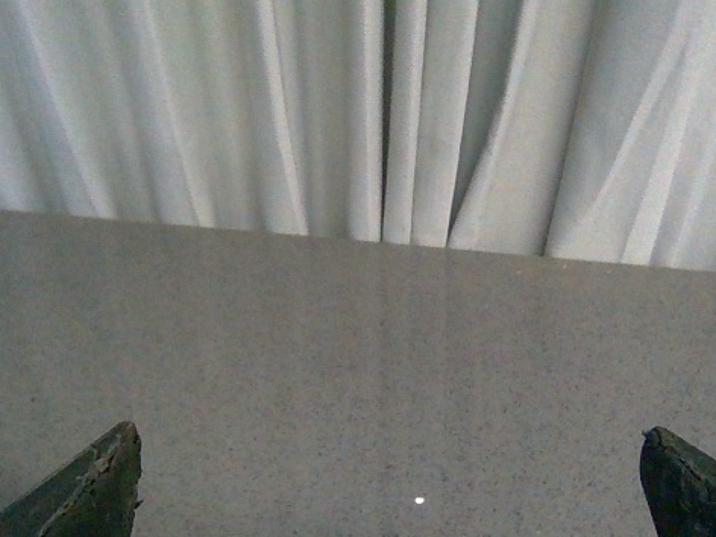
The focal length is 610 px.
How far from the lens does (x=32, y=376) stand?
48.2 centimetres

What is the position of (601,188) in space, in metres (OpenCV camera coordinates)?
(0.230, -0.075, 0.582)

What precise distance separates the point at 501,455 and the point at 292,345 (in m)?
0.201

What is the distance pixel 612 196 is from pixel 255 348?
365 millimetres

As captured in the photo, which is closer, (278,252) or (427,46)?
(427,46)

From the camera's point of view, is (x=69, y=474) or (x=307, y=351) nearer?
(x=69, y=474)

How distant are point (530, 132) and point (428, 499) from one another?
37.9cm

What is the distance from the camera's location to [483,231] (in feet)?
2.176

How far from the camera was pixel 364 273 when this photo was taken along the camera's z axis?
0.630m

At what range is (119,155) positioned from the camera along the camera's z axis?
72.1 centimetres

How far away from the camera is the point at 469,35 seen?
54.1 centimetres

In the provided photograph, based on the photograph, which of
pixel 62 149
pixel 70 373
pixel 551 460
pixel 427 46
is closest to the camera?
pixel 551 460

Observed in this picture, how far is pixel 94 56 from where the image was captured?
66.7 cm

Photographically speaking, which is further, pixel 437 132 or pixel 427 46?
pixel 437 132

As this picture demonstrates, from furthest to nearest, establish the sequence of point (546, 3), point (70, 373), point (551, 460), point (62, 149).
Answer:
point (62, 149), point (546, 3), point (70, 373), point (551, 460)

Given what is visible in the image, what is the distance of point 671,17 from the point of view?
1.574ft

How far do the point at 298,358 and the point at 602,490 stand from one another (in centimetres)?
24.9

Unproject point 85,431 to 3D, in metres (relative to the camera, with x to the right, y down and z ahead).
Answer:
(-0.198, 0.118, 0.425)

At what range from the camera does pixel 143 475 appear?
1.272 feet

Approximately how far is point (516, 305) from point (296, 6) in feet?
1.181

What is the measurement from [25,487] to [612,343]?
463mm

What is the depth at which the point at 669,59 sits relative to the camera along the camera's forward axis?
0.497 meters

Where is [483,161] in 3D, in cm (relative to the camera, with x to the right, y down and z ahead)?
(12.3, -10.5, 60.8)
